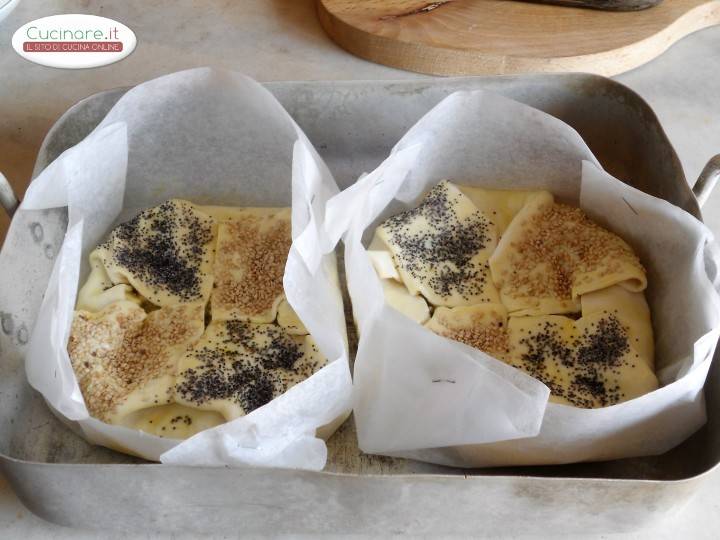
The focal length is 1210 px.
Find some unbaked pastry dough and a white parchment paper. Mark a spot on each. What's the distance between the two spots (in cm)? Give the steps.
Unbaked pastry dough: pixel (530, 291), depth ≈ 62.9 cm
White parchment paper: pixel (199, 170), depth ≈ 67.4 cm
Offset in the image plane ≈ 19.0 cm
Depth offset = 67.4 - 62.9 = 4.5 cm
Straight-line distance = √(offset in the image plane² + depth offset²) = √(19.0² + 4.5²) = 19.5 cm
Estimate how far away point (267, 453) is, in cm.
53.3
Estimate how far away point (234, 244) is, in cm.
64.5
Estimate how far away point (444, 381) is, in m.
0.548
